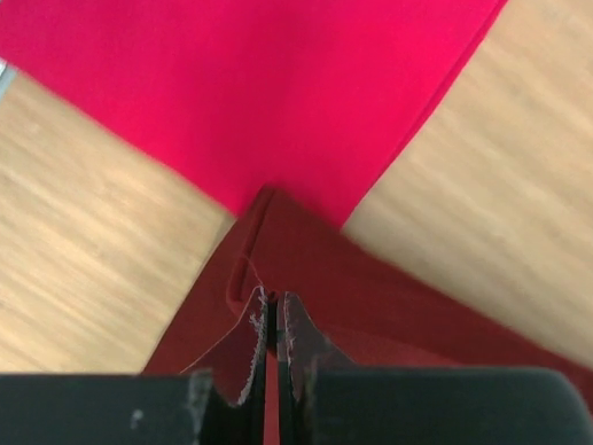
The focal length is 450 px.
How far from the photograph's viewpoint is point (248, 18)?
0.250 meters

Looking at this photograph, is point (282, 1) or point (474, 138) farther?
point (474, 138)

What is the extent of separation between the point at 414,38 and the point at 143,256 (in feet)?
0.655

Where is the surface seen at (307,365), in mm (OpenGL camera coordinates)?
(2, -27, -85)

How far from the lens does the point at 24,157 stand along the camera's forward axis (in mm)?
259

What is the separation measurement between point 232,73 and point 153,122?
0.168ft

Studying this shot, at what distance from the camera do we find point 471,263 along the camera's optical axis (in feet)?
0.920

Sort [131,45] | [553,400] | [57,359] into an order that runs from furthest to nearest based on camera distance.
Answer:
[57,359], [131,45], [553,400]

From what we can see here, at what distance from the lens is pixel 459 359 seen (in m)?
0.278

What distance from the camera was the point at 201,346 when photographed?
0.884 ft

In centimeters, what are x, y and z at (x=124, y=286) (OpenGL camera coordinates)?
(-10.4, -3.9, -26.9)

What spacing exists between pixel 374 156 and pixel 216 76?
10.0 centimetres

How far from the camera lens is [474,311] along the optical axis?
0.282 metres

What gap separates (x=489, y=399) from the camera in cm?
3.3

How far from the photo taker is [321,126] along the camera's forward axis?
258 millimetres

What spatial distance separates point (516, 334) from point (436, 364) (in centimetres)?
5.6
